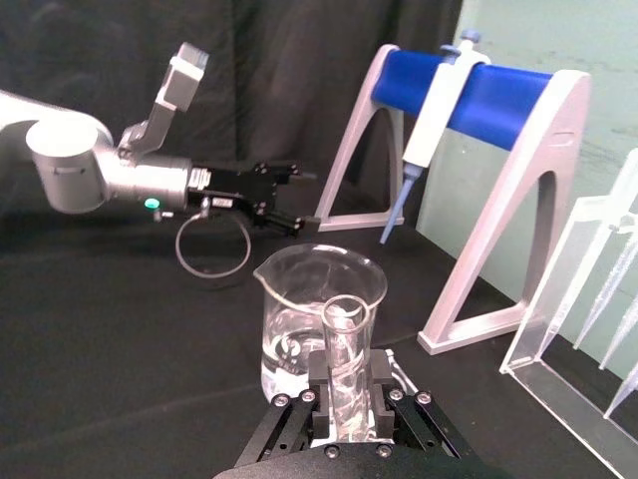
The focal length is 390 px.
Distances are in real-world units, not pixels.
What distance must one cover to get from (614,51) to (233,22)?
0.654 metres

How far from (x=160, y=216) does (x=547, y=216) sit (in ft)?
1.368

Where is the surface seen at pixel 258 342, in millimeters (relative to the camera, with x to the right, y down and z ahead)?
(-60, 102, 392)

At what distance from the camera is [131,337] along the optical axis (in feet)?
1.239

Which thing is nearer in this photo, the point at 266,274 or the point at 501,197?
the point at 266,274

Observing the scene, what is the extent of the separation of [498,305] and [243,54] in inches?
25.87

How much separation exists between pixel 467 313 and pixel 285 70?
2.023 feet

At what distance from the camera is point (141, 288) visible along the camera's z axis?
1.451 ft

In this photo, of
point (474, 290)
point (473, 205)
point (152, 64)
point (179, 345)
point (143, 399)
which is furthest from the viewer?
point (473, 205)

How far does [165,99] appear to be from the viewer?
0.341m

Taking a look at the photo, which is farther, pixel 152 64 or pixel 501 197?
pixel 152 64

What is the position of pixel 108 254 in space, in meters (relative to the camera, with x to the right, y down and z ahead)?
(-0.267, 0.019, 0.495)

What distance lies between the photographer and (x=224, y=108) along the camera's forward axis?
81.2 cm

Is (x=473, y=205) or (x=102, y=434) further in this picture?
(x=473, y=205)

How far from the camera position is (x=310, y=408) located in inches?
5.22

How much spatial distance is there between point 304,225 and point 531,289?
10.59 inches

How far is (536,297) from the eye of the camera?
0.347 metres

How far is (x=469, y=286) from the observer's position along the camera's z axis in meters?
0.377

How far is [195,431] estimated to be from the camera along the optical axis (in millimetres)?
302

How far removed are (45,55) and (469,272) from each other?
2.490 ft

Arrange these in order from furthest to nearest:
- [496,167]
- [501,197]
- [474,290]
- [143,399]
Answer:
[496,167] > [474,290] > [501,197] > [143,399]

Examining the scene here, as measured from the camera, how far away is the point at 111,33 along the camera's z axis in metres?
0.679

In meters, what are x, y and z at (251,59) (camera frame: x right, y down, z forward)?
(-0.135, -0.366, 0.791)
